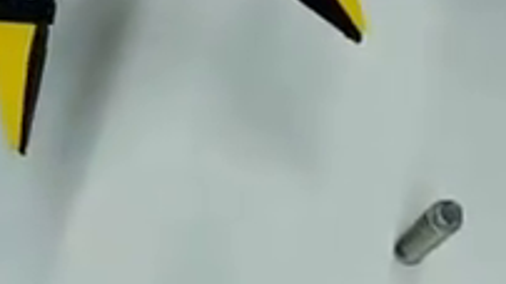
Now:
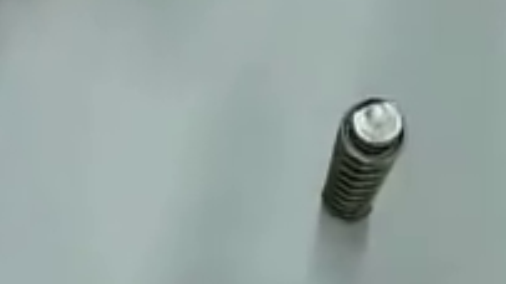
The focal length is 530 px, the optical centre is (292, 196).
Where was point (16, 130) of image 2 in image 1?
[161, 197]
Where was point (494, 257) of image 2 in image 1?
out of view
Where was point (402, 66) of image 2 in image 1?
[439, 163]
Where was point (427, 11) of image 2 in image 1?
[455, 121]
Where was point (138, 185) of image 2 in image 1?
[265, 244]
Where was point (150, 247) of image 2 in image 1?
out of view
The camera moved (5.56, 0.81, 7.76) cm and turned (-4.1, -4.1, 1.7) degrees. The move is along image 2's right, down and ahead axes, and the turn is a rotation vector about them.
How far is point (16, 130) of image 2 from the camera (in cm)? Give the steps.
Same point in image 1: (161, 197)
Lens distortion: too large to triangulate
Depth by eye ≈ 17.4 cm
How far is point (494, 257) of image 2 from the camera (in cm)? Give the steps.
Same point in image 1: out of view, so can't triangulate
Depth by eye ≈ 16.4 cm
